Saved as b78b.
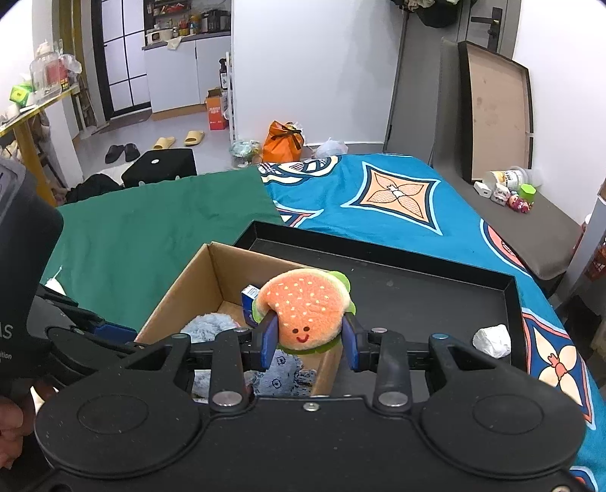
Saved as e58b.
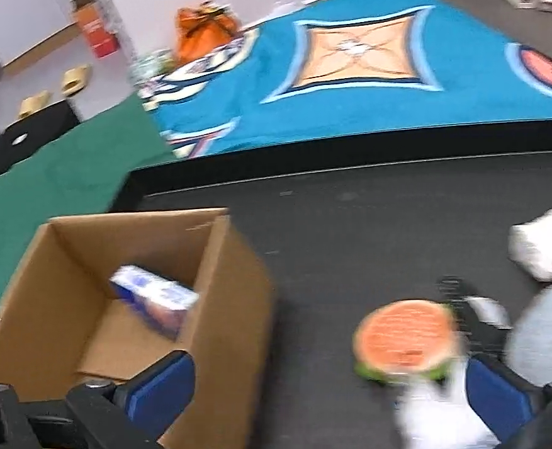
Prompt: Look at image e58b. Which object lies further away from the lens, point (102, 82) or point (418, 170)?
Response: Point (102, 82).

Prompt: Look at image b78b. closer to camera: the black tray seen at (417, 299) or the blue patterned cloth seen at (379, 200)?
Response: The black tray.

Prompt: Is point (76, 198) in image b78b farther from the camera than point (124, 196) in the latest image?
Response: Yes.

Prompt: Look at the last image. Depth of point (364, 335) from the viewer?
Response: ~26.9 centimeters.

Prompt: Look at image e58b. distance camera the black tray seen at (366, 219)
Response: ~35.7 centimeters.

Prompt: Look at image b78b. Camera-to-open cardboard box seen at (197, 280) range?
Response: ~27.7 centimeters.

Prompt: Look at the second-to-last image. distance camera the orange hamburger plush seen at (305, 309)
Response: ~13.3 centimeters.

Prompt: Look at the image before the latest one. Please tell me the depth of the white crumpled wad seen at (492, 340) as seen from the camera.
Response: ~27.7 centimeters.

